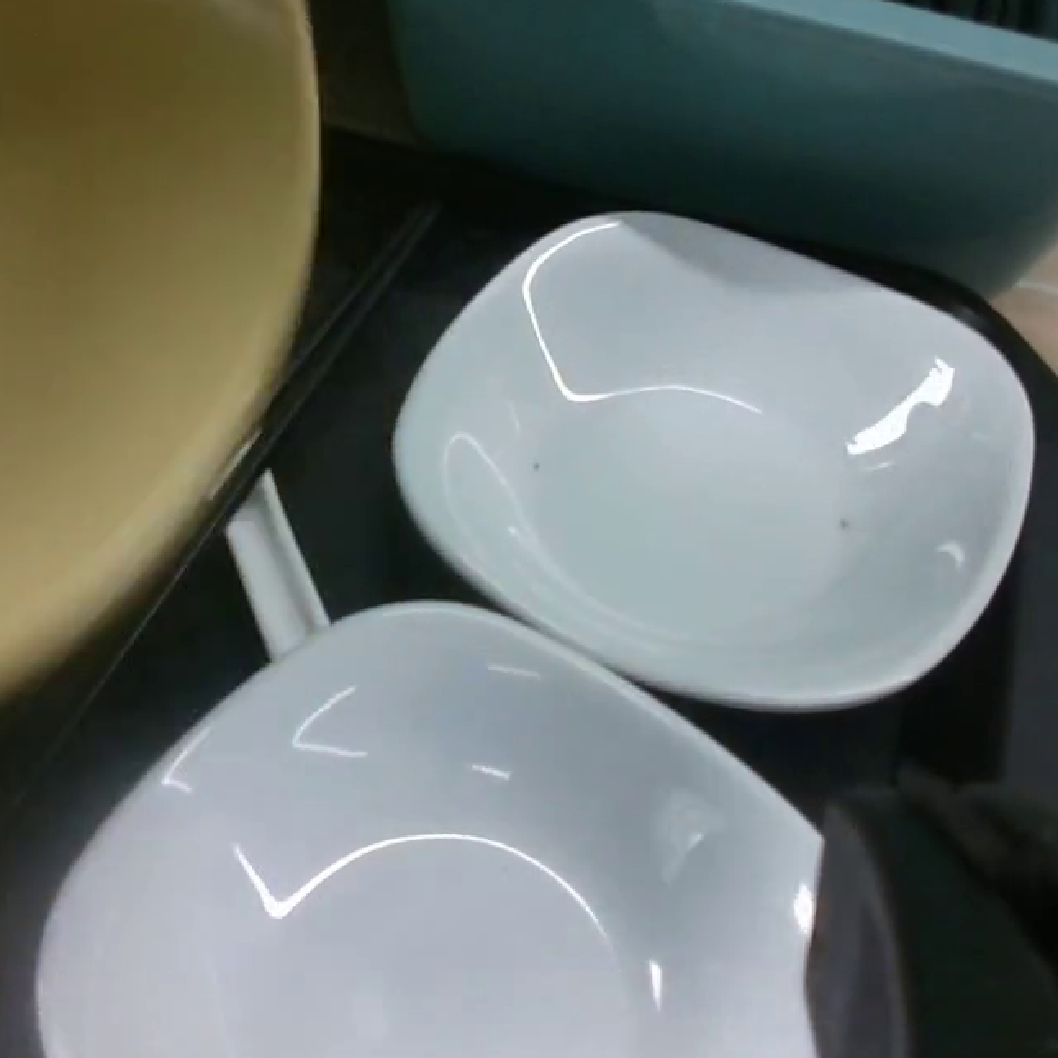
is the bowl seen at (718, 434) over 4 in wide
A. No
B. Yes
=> B
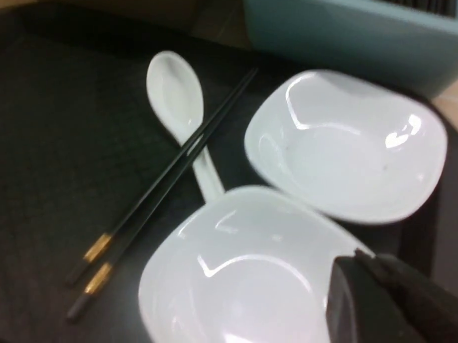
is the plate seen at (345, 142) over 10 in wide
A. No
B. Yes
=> A
